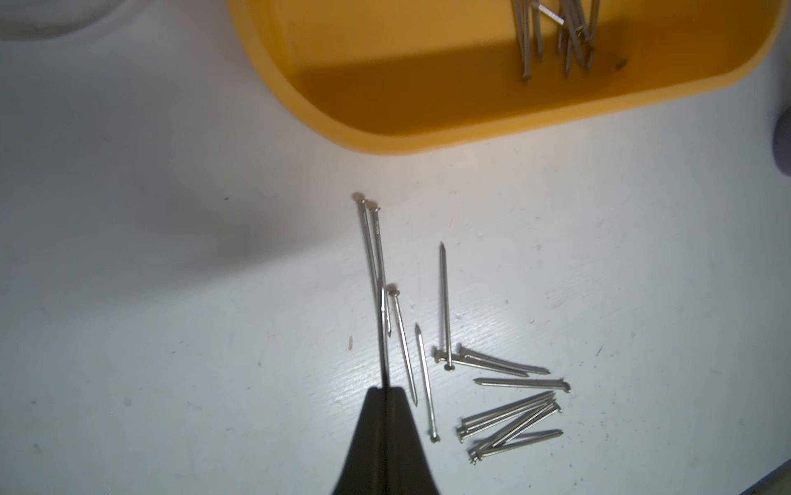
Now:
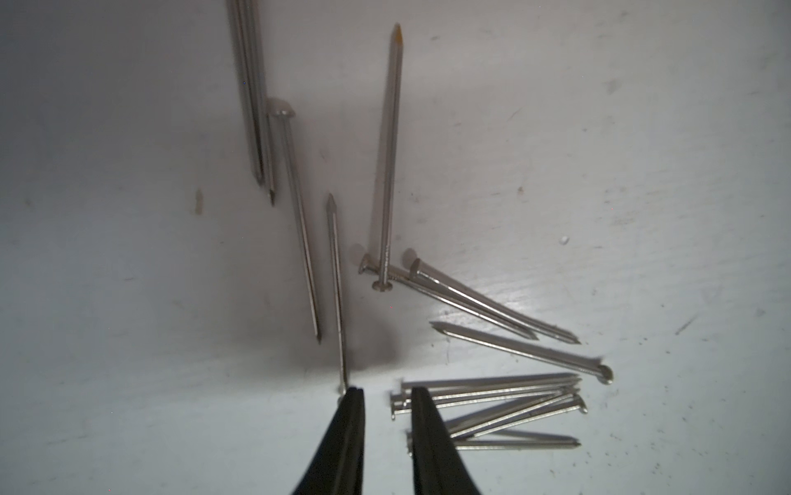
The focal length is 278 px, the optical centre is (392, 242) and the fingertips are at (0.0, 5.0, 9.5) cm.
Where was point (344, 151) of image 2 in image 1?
[422, 302]
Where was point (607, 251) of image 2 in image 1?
[553, 322]
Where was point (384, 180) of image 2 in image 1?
[442, 311]
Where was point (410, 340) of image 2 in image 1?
[463, 393]
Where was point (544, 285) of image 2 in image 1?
[526, 346]
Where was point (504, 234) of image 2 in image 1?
[502, 325]
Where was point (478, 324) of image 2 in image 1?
[497, 375]
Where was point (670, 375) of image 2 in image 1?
[599, 379]
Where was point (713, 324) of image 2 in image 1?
[613, 346]
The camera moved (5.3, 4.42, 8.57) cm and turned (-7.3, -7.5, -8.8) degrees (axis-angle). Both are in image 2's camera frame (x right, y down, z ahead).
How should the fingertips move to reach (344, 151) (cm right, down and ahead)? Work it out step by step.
Same point in image 1: (422, 302)
Lens distortion: small, but non-square pixels can throw off triangulation
Estimated depth ≈ 8.9 cm
Right of the camera ≈ -1.5 cm
Down from the camera ≈ -2.7 cm
Offset = (right, down, depth) - fingertips = (-1.5, -2.7, 8.9) - (0.0, 5.0, 9.5) = (-1.5, -7.7, -0.6) cm
If I closed now, would that point be between the fingertips? no
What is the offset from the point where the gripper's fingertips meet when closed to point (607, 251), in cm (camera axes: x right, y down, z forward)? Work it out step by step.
Same point in image 1: (553, 322)
Lens distortion: small, but non-square pixels can throw off triangulation
Estimated depth ≈ 10.3 cm
Right of the camera = (x - centre x) * depth / focal length = (607 - 392) * 10.3 / 278 = 8.0 cm
Down from the camera = (y - centre y) * depth / focal length = (251 - 242) * 10.3 / 278 = 0.3 cm
Offset = (right, down, depth) - fingertips = (8.0, 0.3, 10.3) - (0.0, 5.0, 9.5) = (8.0, -4.7, 0.8) cm
If I closed now, would that point be between the fingertips? no
